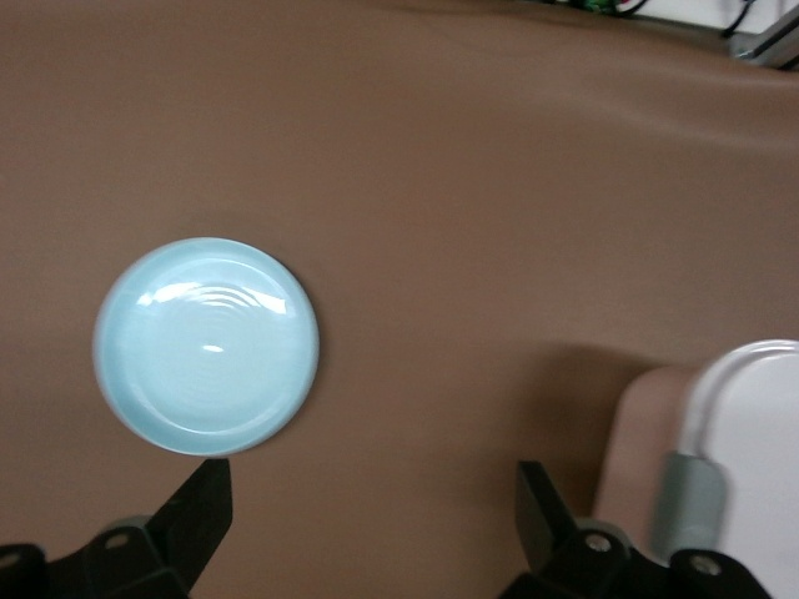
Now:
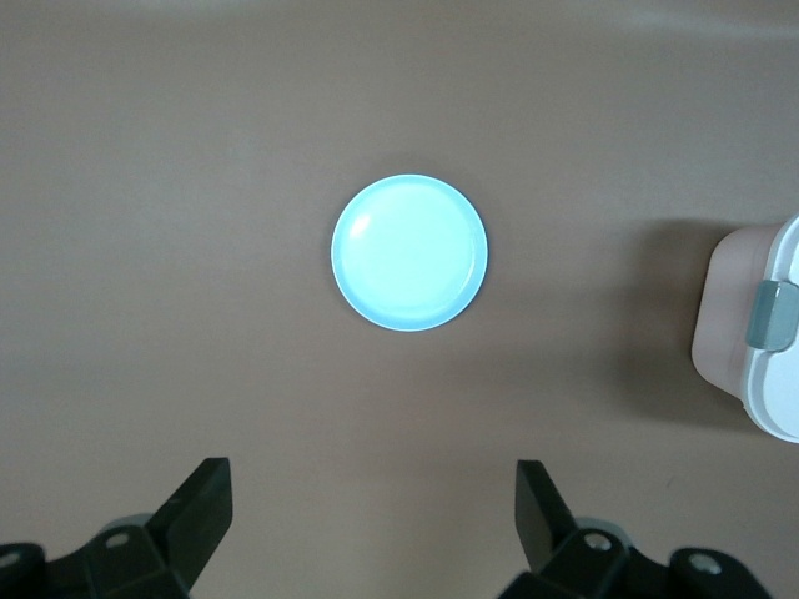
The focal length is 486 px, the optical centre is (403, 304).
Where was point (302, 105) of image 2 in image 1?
[109, 133]
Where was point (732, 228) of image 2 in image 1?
[649, 366]
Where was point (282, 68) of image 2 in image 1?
[92, 85]
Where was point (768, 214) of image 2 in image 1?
[696, 352]
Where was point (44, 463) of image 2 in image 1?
out of view
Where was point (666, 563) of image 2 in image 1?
on the gripper
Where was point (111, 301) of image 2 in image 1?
out of view
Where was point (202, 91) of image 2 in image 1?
out of view
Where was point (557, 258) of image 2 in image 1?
[416, 376]
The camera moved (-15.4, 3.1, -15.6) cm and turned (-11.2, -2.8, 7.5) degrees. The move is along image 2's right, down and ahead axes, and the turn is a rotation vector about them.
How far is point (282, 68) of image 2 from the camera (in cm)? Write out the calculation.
Same point in image 1: (92, 85)
Lens distortion: small
With the camera's turn undone = (92, 85) rotated by (11.2, 2.8, -7.5) degrees = (60, 15)
Shift in x = 60 - 282 = -222 px
Pixels from centre = 60 - 403 = -343 px
Depth = (focal length * move right - pixels from centre * move ahead) / shift = (486 * (-15.4) - (-343) * (-15.6)) / (-222) = (-7484.4 - 5350.8) / (-222) = -12835.2 / (-222) = 57.8 cm
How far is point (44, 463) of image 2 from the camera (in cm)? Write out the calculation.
Same point in image 1: out of view, so can't triangulate
Depth by eye ~ 62.8 cm
